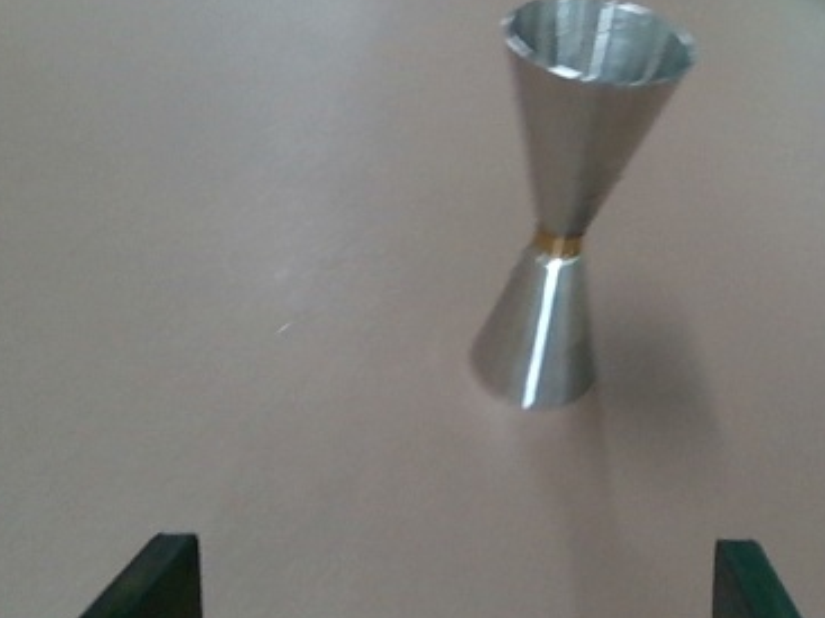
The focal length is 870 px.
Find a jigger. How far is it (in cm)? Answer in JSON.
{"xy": [594, 124], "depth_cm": 21.0}
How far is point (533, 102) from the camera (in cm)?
21.5
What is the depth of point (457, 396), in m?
0.270
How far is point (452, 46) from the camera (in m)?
0.466
